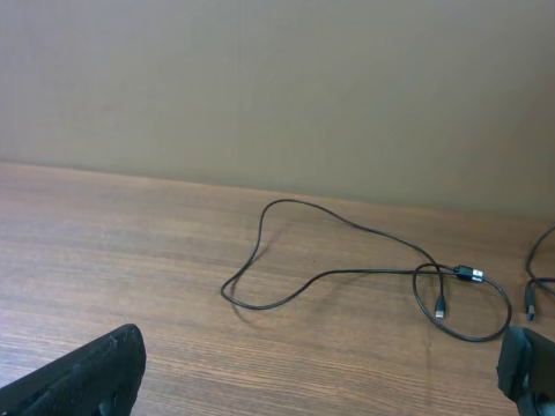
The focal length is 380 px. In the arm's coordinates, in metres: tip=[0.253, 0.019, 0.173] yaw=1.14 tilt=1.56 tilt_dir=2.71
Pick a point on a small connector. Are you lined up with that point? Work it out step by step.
Small connector: at (441, 305)
Going straight down, the gripper lands: below the image
Error right in the image ≈ 0.132 m
Error up in the image ≈ 0.246 m
Image right, in the arm's axes = (cos(yaw), sin(yaw)) = (cos(1.14), sin(1.14)) = (0.418, 0.909)
Image up, in the arm's axes = (-sin(yaw), cos(yaw)) = (-0.909, 0.418)
Move = error right × image right + error up × image up = 0.132 × (0.418, 0.909) + 0.246 × (-0.909, 0.418) = (-0.168, 0.223) m
Target = tip + move = (0.253, 0.019) + (-0.168, 0.223) = (0.085, 0.242) m
Length of the move = √((-0.168)² + 0.223²) = 0.279 m
Lined up (within 0.02 m)? 0.279 ≥ 0.02, so no
